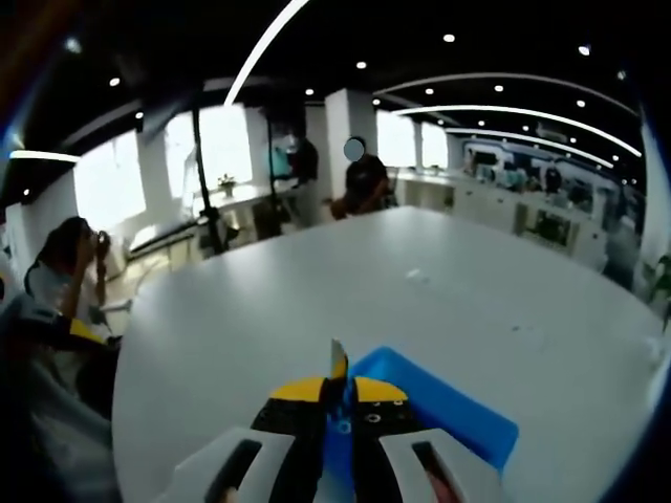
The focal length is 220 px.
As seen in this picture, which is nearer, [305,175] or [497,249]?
[497,249]

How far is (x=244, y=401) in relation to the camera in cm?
20.7

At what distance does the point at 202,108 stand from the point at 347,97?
260.1cm

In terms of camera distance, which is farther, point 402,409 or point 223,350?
point 223,350

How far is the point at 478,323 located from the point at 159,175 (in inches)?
173.24

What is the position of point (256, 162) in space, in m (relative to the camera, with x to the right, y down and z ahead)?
(-1.575, -2.023, 3.741)

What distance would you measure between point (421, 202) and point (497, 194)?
1286mm

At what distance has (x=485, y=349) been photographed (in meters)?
0.25

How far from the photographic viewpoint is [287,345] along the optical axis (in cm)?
29.2

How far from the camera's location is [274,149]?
1.54 m

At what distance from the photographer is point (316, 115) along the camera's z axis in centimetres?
371.1

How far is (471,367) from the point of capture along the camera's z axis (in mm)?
228

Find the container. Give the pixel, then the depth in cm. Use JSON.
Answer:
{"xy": [461, 418], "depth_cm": 14.8}

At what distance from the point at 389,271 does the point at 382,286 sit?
6.2cm

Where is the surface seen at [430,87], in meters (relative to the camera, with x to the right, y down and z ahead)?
(1.647, -3.223, 2.726)

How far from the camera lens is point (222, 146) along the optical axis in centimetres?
322.5

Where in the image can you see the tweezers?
[338,362]

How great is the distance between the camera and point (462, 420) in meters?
0.15

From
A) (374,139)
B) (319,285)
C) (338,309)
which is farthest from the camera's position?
(374,139)
